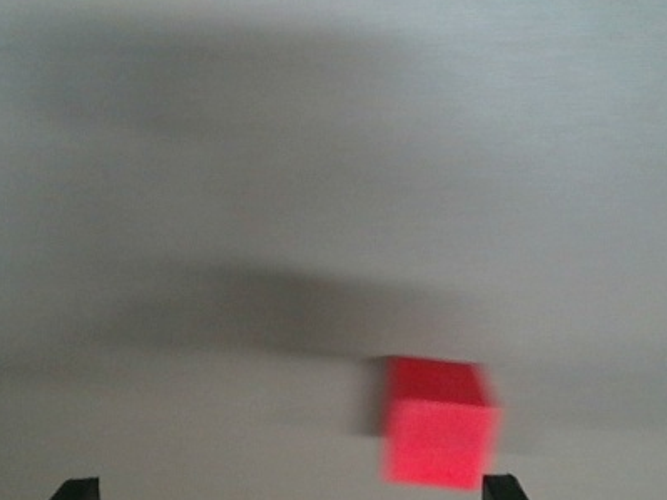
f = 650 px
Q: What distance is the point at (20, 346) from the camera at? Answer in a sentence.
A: The point at (20, 346) is at a depth of 25.5 centimetres.
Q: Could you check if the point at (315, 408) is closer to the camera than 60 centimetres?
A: Yes
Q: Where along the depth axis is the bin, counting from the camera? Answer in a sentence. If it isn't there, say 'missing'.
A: missing
